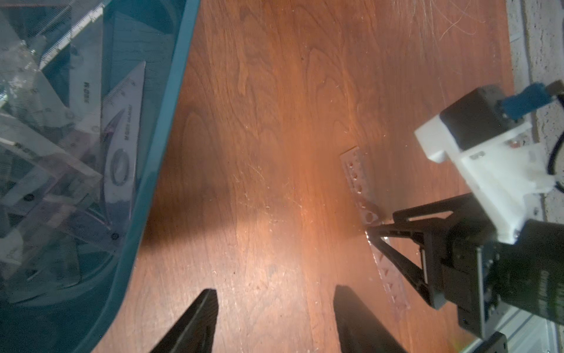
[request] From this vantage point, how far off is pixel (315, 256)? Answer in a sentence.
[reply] Looking through the camera, pixel (315, 256) is about 20.2 cm away.
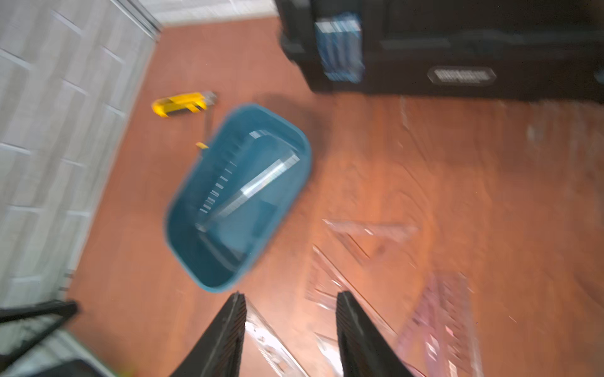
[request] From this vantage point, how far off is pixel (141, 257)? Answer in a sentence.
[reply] Looking through the camera, pixel (141, 257) is about 41.6 cm away.
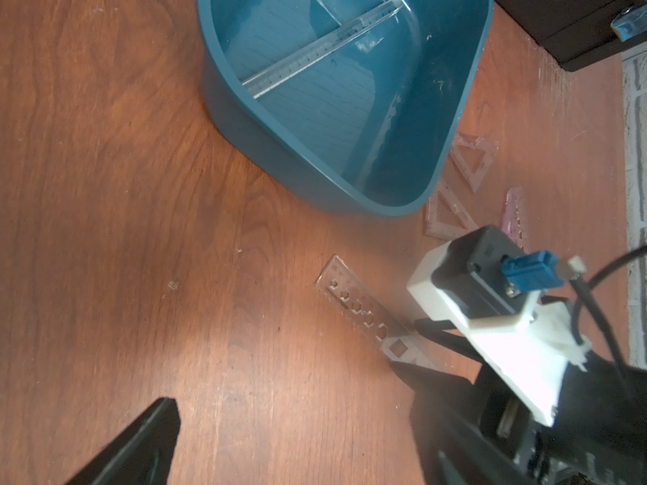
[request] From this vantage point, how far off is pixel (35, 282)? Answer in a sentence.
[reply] Looking through the camera, pixel (35, 282) is about 12.3 cm away.
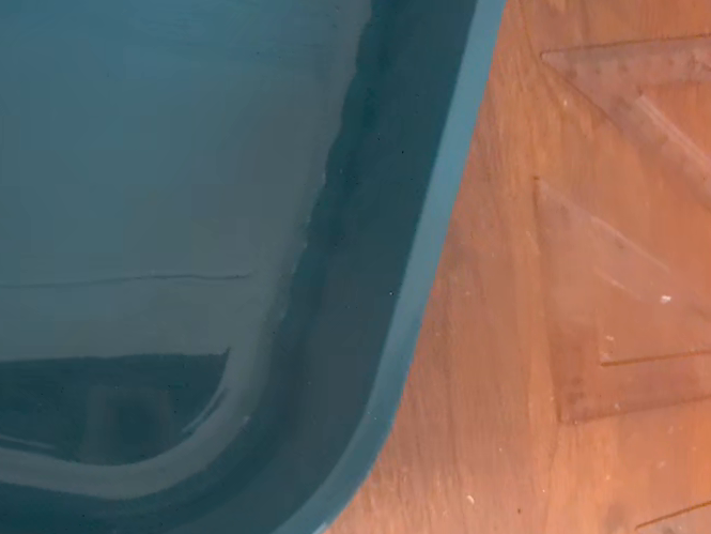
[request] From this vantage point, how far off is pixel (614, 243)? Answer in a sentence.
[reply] Looking through the camera, pixel (614, 243) is about 22.5 cm away.
